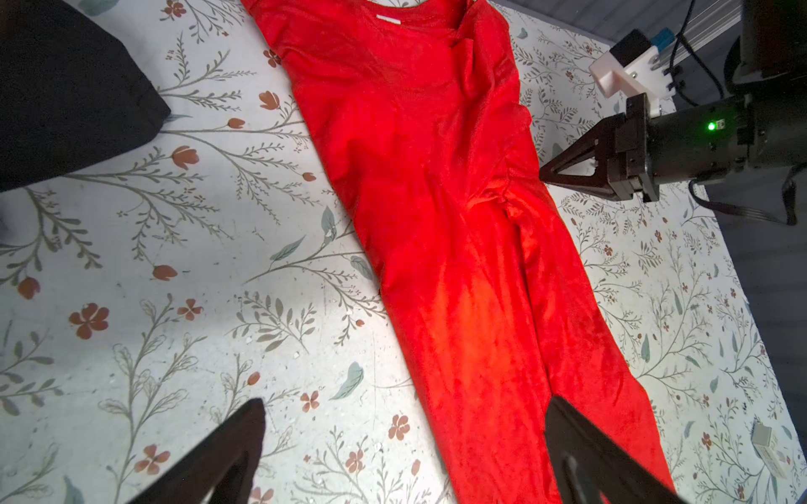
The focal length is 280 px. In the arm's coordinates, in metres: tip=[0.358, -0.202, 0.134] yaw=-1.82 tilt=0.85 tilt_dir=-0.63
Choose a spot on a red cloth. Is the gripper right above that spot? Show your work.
Red cloth: pixel (416, 118)
Where the gripper would land: (334, 380)
Offset right in the image ≈ 0.060 m
Offset up in the image ≈ 0.214 m
Image right, in the arm's axes = (cos(yaw), sin(yaw)) = (cos(-1.82), sin(-1.82)) = (-0.247, -0.969)
Image up, in the arm's axes = (-sin(yaw), cos(yaw)) = (0.969, -0.247)
Move = offset right * image right + offset up * image up = 0.060 * (-0.247, -0.969) + 0.214 * (0.969, -0.247) = (0.193, -0.111) m
Goal = tip + move = (0.358, -0.202) + (0.193, -0.111) = (0.551, -0.313) m
Distance to move = sqrt(0.193^2 + (-0.111)^2) = 0.223 m
Lined up (within 0.02 m)? 0.223 >= 0.02, so no
